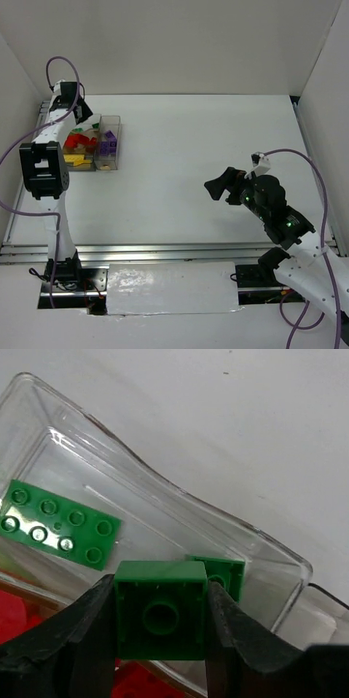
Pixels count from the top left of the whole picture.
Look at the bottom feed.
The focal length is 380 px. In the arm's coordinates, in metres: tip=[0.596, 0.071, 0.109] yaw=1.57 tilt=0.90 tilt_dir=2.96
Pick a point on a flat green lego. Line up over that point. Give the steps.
Flat green lego: pixel (56, 523)
Going straight down, the gripper lands at: (161, 587)
Error right in the picture ≈ -0.046 m
Error up in the picture ≈ 0.028 m
Picture right, in the arm's axes = (cos(yaw), sin(yaw)) = (cos(1.57), sin(1.57)) = (0.001, 1.000)
Picture up, in the arm's axes = (-sin(yaw), cos(yaw)) = (-1.000, 0.001)
Move = error right · picture right + error up · picture up = -0.046 · (0.001, 1.000) + 0.028 · (-1.000, 0.001) = (-0.028, -0.046) m
Target = tip + move = (0.596, 0.071) + (-0.028, -0.046) = (0.568, 0.025) m
Length of the move = √((-0.028)² + (-0.046)²) = 0.054 m
Lined up to begin with (within 0.02 m)? 0.054 ≥ 0.02, so no
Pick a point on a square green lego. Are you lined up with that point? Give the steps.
Square green lego: pixel (160, 599)
Going straight down, the gripper lands at: (161, 587)
Error right in the picture ≈ -0.004 m
Error up in the picture ≈ -0.002 m
Picture right, in the arm's axes = (cos(yaw), sin(yaw)) = (cos(1.57), sin(1.57)) = (0.001, 1.000)
Picture up, in the arm's axes = (-sin(yaw), cos(yaw)) = (-1.000, 0.001)
Move = error right · picture right + error up · picture up = -0.004 · (0.001, 1.000) + (-0.002) · (-1.000, 0.001) = (0.002, -0.004) m
Target = tip + move = (0.596, 0.071) + (0.002, -0.004) = (0.598, 0.067) m
Length of the move = √(0.002² + (-0.004)²) = 0.004 m
Lined up (within 0.02 m)? 0.004 < 0.02, so yes
